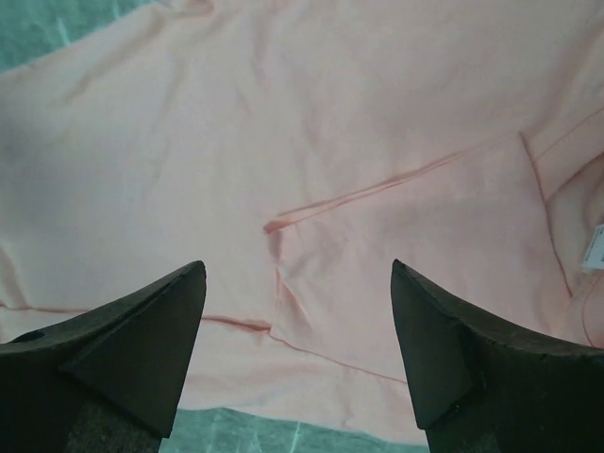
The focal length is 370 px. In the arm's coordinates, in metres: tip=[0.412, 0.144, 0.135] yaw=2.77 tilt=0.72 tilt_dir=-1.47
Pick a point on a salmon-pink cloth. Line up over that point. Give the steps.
Salmon-pink cloth: pixel (422, 132)
Where the gripper would land: (368, 212)
Error right in the picture ≈ 0.032 m
Error up in the picture ≈ 0.053 m
Picture right, in the arm's axes = (cos(yaw), sin(yaw)) = (cos(2.77), sin(2.77)) = (-0.932, 0.363)
Picture up, in the arm's axes = (-sin(yaw), cos(yaw)) = (-0.363, -0.932)
Move = error right · picture right + error up · picture up = 0.032 · (-0.932, 0.363) + 0.053 · (-0.363, -0.932) = (-0.049, -0.038) m
New position = tip + move = (0.412, 0.144) + (-0.049, -0.038) = (0.363, 0.106) m
Distance to move = √((-0.049)² + (-0.038)²) = 0.062 m
Already lined up (within 0.02 m)? 0.062 ≥ 0.02, so no
